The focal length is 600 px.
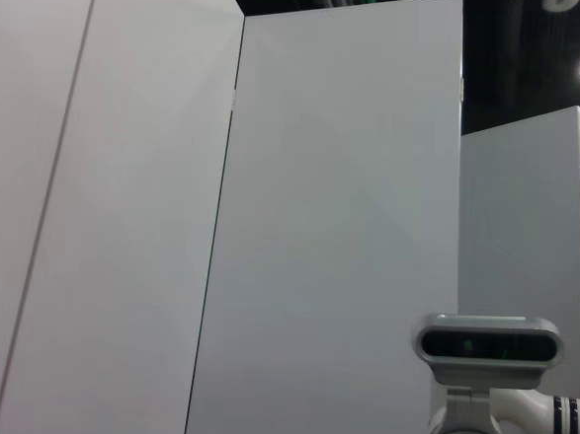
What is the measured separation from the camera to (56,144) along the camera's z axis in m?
0.624

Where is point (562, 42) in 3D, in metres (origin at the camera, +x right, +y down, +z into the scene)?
(1.724, -1.104, 3.895)

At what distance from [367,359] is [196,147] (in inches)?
15.80

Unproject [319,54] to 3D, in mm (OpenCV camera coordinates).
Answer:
(50, -273, 1019)

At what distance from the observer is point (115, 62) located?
72.1 centimetres

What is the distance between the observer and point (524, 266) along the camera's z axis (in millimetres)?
1403

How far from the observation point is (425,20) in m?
0.995

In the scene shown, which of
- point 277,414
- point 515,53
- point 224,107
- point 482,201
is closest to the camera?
point 277,414

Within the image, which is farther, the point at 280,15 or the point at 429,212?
the point at 280,15

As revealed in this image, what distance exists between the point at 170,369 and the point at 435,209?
44.5cm

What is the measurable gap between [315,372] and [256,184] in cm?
30.9

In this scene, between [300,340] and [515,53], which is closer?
[300,340]

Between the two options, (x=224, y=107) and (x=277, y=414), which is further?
(x=224, y=107)

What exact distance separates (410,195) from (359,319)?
0.201 meters

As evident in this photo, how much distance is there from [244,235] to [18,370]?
1.443ft

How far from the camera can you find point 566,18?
3.699 meters

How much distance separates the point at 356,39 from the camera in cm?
101.3

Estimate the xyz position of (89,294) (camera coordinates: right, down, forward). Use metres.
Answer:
(-0.223, 0.087, 0.669)

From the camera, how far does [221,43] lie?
1.005 meters

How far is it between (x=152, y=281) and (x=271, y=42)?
48.7 centimetres

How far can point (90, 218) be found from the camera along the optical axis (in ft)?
2.210

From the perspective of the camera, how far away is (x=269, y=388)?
86.8 cm

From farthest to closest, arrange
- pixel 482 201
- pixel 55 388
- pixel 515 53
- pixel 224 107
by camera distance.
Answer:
1. pixel 515 53
2. pixel 482 201
3. pixel 224 107
4. pixel 55 388
